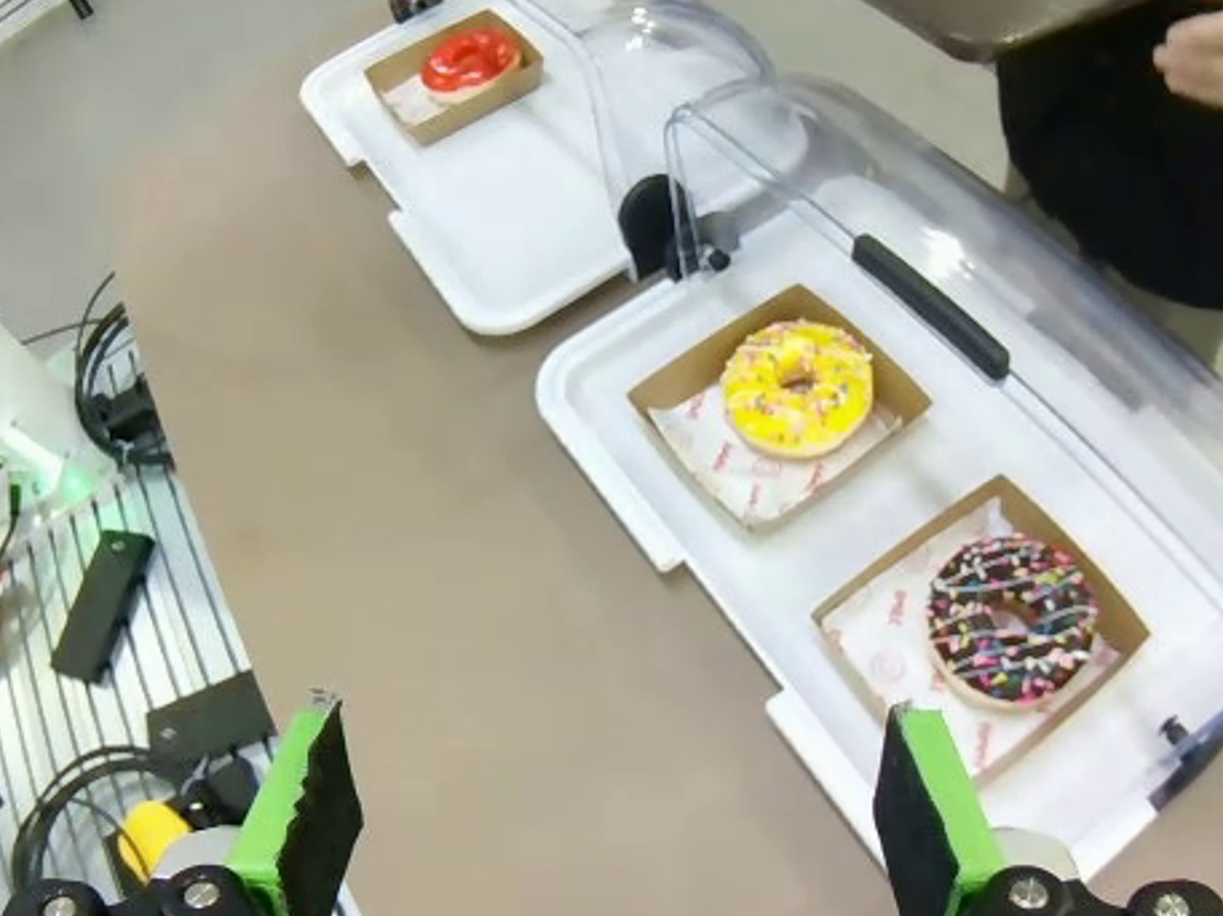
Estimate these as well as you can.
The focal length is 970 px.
the on-screen vertical direction for getting the yellow donut seen at 798,381 to the sprinkled donut seen at 1012,665 is down
In the photo, the sprinkled donut seen at 1012,665 appears, relative to the yellow donut seen at 798,381, more to the right.
